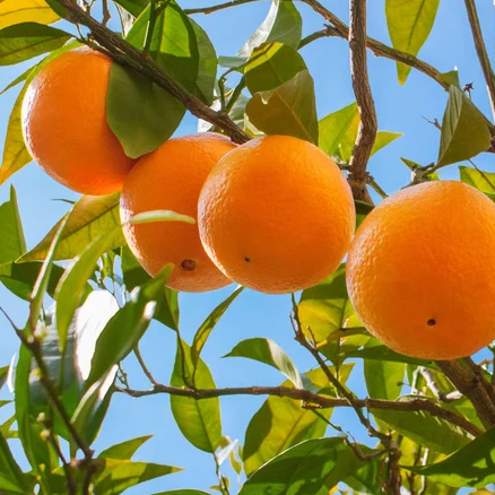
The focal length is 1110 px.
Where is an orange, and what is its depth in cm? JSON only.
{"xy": [436, 271], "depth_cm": 42.7}
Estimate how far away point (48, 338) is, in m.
0.456
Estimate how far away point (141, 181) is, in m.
0.473
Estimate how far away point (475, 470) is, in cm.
50.5
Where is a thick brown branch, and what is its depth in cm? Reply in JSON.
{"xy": [313, 401], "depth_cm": 53.7}
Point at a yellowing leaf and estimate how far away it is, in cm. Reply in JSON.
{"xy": [414, 0], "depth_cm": 68.3}
